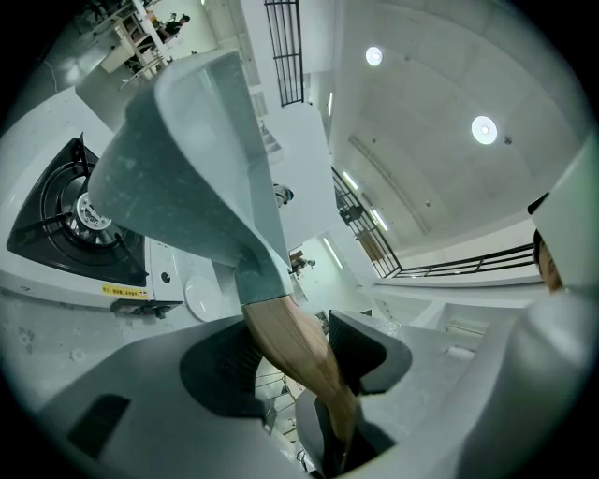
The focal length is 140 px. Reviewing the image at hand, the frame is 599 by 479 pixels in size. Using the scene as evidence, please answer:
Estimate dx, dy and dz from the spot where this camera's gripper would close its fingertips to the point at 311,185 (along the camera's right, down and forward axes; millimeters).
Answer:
(172, -865, 1934)

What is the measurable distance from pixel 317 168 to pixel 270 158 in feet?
2.48

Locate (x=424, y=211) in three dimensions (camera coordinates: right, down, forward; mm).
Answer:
(2695, -598, 2438)

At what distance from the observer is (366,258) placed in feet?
9.87

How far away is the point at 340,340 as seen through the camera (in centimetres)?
8.4

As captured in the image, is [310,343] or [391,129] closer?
[310,343]

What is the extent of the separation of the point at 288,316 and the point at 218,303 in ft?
1.82

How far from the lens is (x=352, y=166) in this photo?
3.59 m

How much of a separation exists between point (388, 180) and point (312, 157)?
2083 mm

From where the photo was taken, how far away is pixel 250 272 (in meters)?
0.09

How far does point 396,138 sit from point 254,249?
3596mm

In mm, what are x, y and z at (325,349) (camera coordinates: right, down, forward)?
(16, 68, 74)

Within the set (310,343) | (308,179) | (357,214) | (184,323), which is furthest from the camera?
(357,214)

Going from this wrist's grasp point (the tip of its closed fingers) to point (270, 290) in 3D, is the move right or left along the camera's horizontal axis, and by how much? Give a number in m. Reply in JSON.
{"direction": "left", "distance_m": 0.026}

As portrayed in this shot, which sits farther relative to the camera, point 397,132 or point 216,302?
point 397,132

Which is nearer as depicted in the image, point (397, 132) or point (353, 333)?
point (353, 333)

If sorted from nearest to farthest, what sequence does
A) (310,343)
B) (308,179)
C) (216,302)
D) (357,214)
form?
(310,343), (216,302), (308,179), (357,214)

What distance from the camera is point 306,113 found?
85.88 inches

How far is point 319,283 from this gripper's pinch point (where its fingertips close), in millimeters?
3441

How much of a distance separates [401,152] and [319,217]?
7.675ft

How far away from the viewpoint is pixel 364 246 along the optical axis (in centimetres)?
302.2

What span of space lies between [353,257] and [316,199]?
1.68 metres

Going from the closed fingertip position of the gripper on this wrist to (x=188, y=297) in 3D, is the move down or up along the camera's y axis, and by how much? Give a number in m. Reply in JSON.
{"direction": "down", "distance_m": 0.121}

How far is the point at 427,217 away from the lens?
7.951 feet

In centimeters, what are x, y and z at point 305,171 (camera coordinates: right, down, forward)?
(9.8, -104.4, 204.6)

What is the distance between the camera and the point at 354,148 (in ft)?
10.61

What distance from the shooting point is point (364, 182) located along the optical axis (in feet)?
11.60
